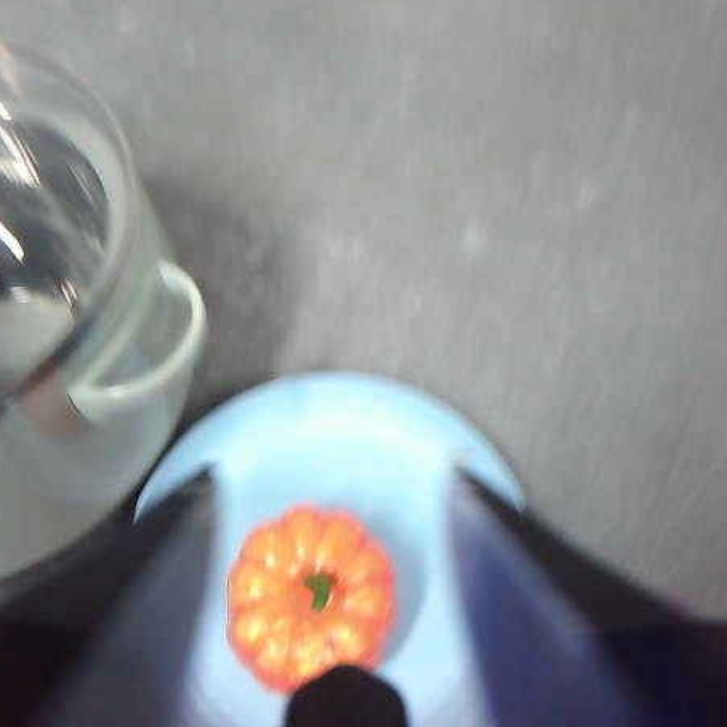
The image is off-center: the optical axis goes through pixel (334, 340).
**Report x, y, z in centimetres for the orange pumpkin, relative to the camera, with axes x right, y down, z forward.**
(-0.9, 10.6, 30.0)

